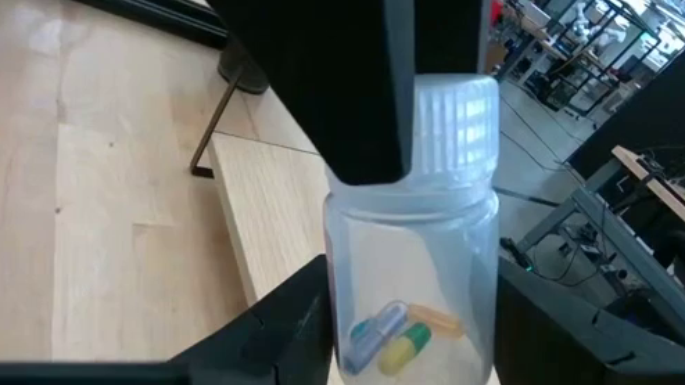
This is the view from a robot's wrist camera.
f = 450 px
I want to know how far the spot at (x=621, y=82) is from the camera. (Unit: millimetres) No need to be exact. Don't use digits.
Four thousand five hundred seventy-eight millimetres
How far does the spot at (x=666, y=363) lie from the point of view of this shot (millimetres)? No need to be exact. Don't use digits.
Fifty-five millimetres
The spot at (x=394, y=320) closer than the spot at (x=40, y=22)? Reply YES or NO.
YES
The spot at (x=217, y=20) is how far from the camera (millimetres)? No need to be exact. Don't use digits.
Five hundred eighty-nine millimetres
Please report the distance between the lens and the spot at (x=53, y=50). (Unit: millimetres) No need to be exact. Don't use digits.
Four hundred thirteen millimetres
Find out if the spot at (x=21, y=345) is farther than 450 millimetres from the camera
Reply YES or NO.
NO
